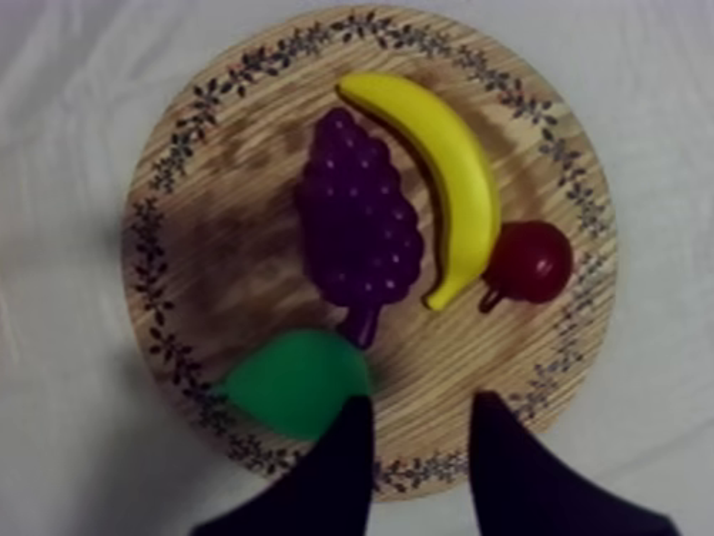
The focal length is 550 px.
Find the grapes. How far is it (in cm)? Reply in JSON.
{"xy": [358, 220], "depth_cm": 30.5}
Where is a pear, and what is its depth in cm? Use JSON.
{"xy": [295, 384], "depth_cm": 30.4}
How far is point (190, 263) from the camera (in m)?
0.343
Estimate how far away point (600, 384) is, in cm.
36.7
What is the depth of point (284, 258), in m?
0.352
